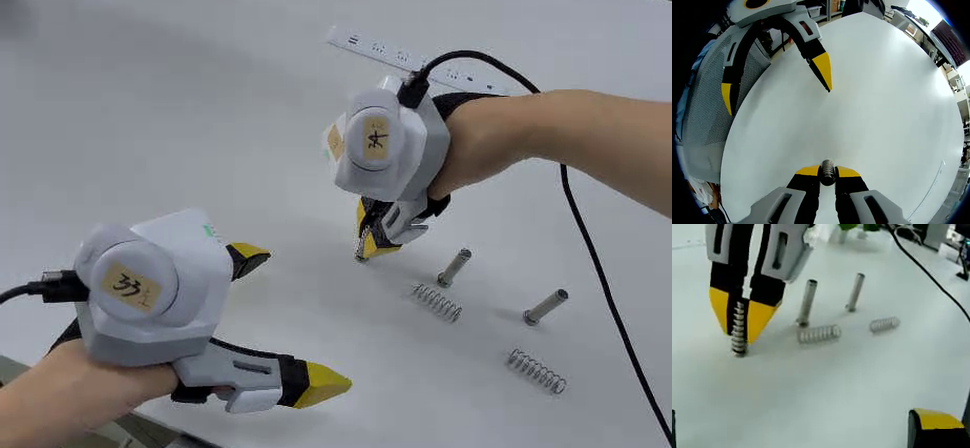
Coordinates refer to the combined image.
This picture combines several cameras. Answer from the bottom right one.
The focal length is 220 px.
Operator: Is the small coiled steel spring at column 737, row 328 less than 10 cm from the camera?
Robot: no
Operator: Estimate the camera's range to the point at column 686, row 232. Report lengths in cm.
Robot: around 48.9 cm
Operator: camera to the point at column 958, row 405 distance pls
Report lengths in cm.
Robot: around 22.1 cm
